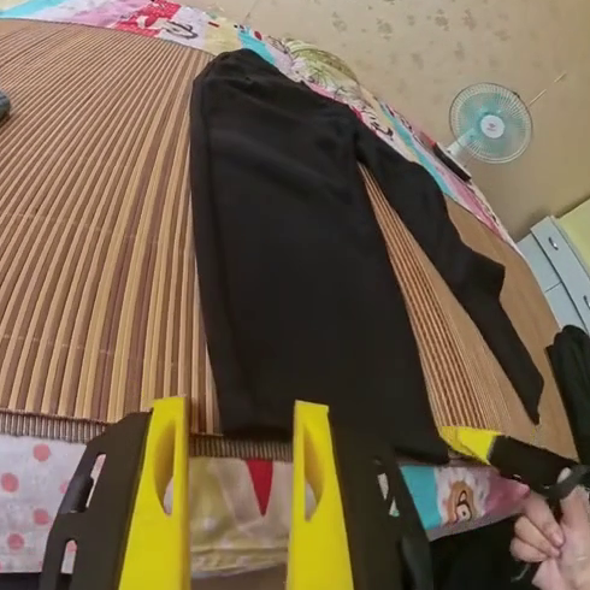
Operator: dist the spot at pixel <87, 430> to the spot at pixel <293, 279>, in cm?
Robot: 20.8cm
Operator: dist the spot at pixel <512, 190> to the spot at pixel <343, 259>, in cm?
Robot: 221.6cm
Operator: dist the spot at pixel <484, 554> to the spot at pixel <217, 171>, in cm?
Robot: 65.9cm
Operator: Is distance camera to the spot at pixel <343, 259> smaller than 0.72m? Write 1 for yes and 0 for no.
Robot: 1
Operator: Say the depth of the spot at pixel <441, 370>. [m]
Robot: 0.386m
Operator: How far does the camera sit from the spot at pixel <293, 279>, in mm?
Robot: 302mm
